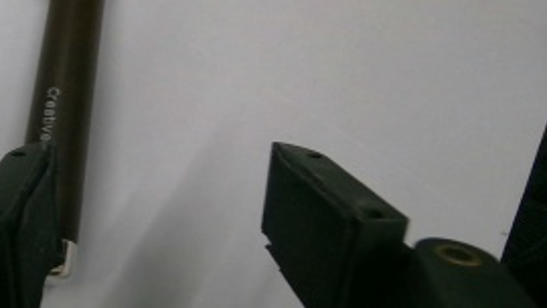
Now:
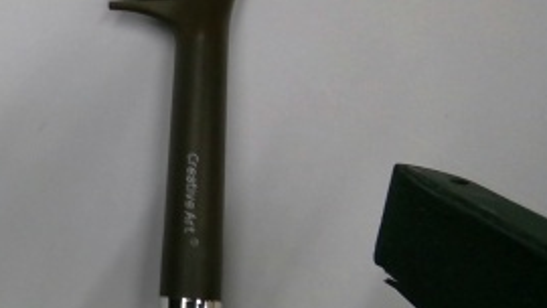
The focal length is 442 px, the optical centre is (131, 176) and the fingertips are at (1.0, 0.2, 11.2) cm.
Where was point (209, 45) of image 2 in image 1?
out of view
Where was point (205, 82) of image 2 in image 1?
[75, 25]
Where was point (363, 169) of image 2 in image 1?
[238, 126]
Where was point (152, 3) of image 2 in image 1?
out of view
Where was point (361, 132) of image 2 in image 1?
[236, 91]
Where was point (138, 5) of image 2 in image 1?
out of view
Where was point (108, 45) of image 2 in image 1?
out of view
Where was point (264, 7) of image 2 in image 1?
out of view
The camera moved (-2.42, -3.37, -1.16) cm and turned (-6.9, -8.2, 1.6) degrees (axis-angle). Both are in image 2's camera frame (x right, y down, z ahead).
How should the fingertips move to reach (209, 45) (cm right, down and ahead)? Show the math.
Same point in image 1: out of view, so can't triangulate
Depth ≈ 15.1 cm
Right of the camera = (x - centre x) × depth / focal length = (209 - 131) × 15.1 / 442 = 2.7 cm
Down from the camera = (y - centre y) × depth / focal length = (45 - 176) × 15.1 / 442 = -4.5 cm
Offset = (right, down, depth) - fingertips = (2.7, -4.5, 15.1) - (1.0, 0.2, 11.2) = (1.7, -4.7, 3.9) cm
Between the fingers? no
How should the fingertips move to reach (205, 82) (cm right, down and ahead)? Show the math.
Same point in image 1: (75, 25)
Lens distortion: small
Corrected for the turn = (75, 25) rotated by (6.9, 8.2, -1.6) degrees = (132, -35)
Shift in y = -35 - 82 = -117 px
Pixels from centre = -35 - 176 = -211 px
Depth = (focal length × move down - pixels from centre × move ahead) / shift = (442 × (-3.37) - (-211) × (-1.16)) / (-117) = (-1489.54 - 244.76) / (-117) = -1734.3 / (-117) = 14.8 cm
Right of the camera = (x - centre x) × depth / focal length = (205 - 131) × 14.8 / 442 = 2.5 cm
Down from the camera = (y - centre y) × depth / focal length = (82 - 176) × 14.8 / 442 = -3.1 cm
Offset = (right, down, depth) - fingertips = (2.5, -3.1, 14.8) - (1.0, 0.2, 11.2) = (1.5, -3.3, 3.6) cm
Between the fingers? no
